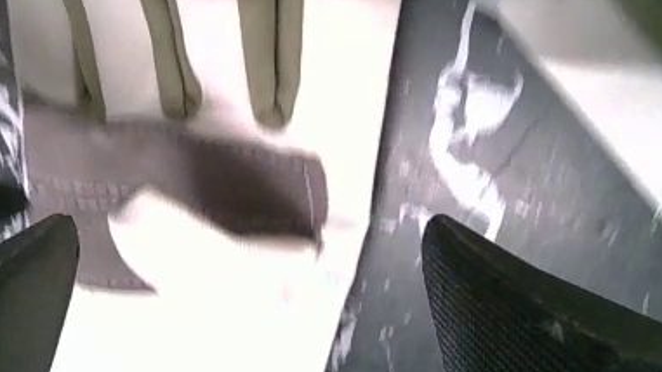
Straight-line range from the fingertips to the glove near (x=212, y=93): 0.075 metres.
